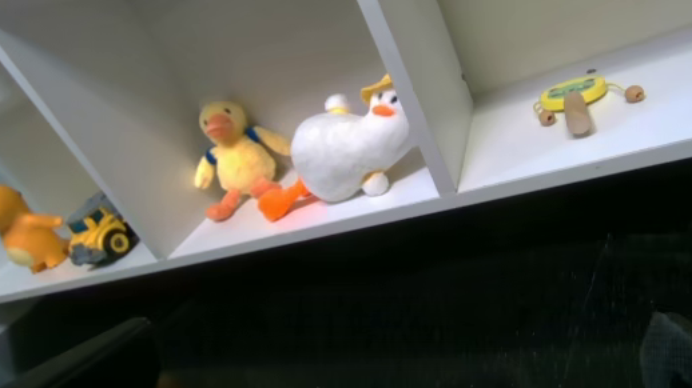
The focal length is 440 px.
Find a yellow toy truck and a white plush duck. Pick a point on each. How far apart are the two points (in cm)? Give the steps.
Yellow toy truck: pixel (104, 239), depth ~ 50.0 cm
White plush duck: pixel (348, 146), depth ~ 34.4 cm
Difference across the image ~ 30.0 cm
Depth difference = 50.0 - 34.4 = 15.6 cm
Straight-line distance = sqrt(difference across the image**2 + depth difference**2) = sqrt(30.0**2 + 15.6**2) = 33.8 cm
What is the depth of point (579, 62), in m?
0.422
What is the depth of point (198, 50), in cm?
48.3
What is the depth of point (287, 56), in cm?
46.0
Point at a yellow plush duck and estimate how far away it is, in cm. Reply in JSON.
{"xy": [238, 159], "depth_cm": 46.9}
